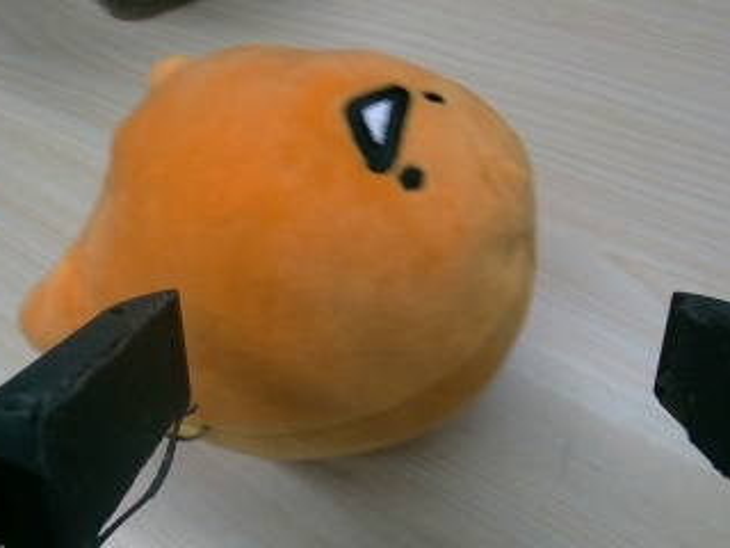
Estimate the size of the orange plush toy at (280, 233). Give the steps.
Actual size ≈ 11.4 cm
Edge pixels: (115, 145), (505, 353)
Size in the image = √((505 - 115)² + (353 - 145)²) = 442 px
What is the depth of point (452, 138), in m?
0.12
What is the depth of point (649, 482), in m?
0.16
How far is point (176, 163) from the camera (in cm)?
11.4
